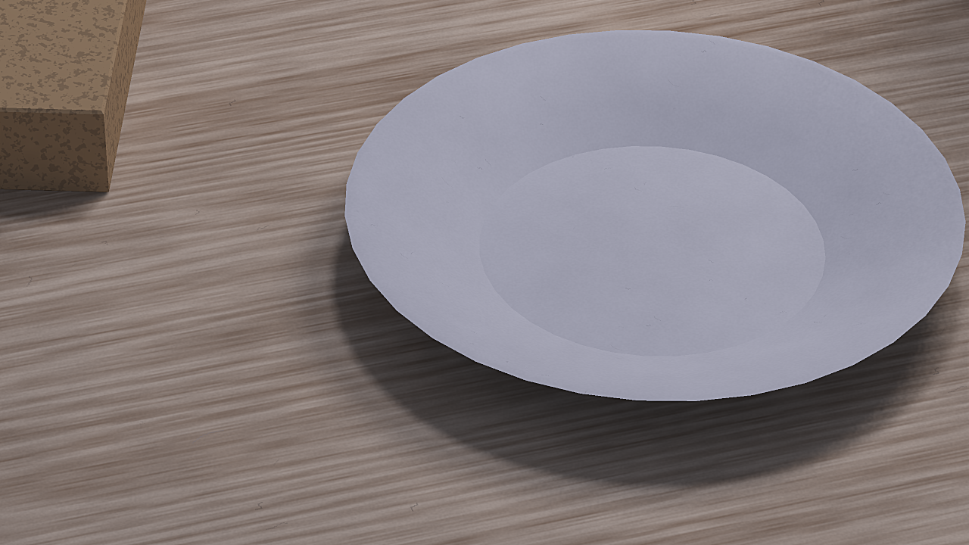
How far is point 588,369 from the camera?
0.899 metres

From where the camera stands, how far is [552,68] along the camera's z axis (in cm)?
100.2

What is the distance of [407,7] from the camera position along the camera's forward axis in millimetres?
1055

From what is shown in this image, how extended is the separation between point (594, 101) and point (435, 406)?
0.132m

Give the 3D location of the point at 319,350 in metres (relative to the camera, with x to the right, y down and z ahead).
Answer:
(-0.044, 0.021, 0.924)

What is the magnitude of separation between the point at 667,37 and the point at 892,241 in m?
0.105

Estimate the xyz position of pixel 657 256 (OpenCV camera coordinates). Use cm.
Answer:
(4.7, -0.4, 95.1)

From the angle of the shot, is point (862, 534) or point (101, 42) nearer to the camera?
point (862, 534)

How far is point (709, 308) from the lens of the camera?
36.76 inches

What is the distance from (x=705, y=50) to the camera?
100.6 centimetres

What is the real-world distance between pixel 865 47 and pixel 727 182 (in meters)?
0.088

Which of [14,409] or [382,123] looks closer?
[14,409]

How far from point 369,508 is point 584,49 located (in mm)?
190

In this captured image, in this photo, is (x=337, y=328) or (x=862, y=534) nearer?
(x=862, y=534)

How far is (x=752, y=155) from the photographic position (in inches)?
38.84

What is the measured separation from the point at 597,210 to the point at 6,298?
165 mm

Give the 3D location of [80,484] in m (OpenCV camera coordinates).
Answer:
(-0.102, 0.054, 0.881)

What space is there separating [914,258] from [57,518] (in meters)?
0.240

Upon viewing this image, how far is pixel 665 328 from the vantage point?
92.7cm

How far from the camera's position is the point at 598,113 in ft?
3.269

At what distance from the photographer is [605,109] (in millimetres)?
997
